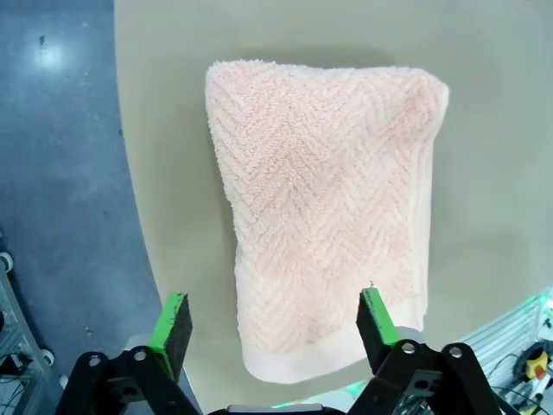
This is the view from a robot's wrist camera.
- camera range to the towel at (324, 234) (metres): 0.221
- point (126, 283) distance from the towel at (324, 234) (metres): 1.149
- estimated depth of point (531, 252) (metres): 0.397
